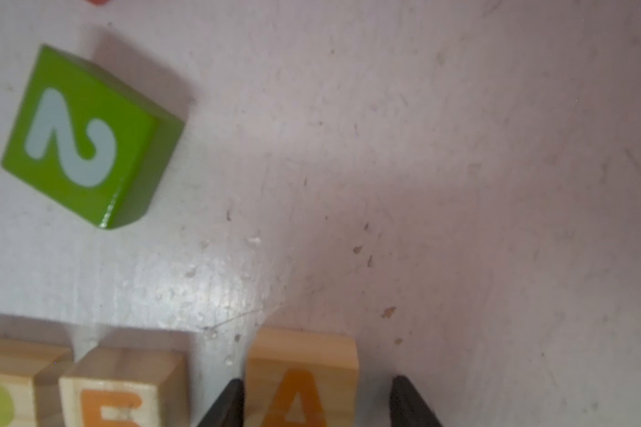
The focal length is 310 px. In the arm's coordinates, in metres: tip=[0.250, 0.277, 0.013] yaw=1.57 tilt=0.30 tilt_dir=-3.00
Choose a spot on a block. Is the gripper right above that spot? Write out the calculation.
Block: at (300, 413)
Going straight down, the gripper lands at: (325, 395)
Error right in the image ≈ -0.006 m
Error up in the image ≈ 0.005 m, ignoring height (the point only appears below the landing spot because of the viewpoint)
Image right, in the arm's axes = (cos(yaw), sin(yaw)) = (cos(1.57), sin(1.57)) = (0.001, 1.000)
Image up, in the arm's axes = (-sin(yaw), cos(yaw)) = (-1.000, 0.001)
Move = error right × image right + error up × image up = -0.006 × (0.001, 1.000) + 0.005 × (-1.000, 0.001) = (-0.005, -0.006) m
Target = tip + move = (0.250, 0.277) + (-0.005, -0.006) = (0.245, 0.271) m
Length of the move = √((-0.005)² + (-0.006)²) = 0.008 m
Lined up (within 0.02 m)? 0.008 < 0.02, so yes
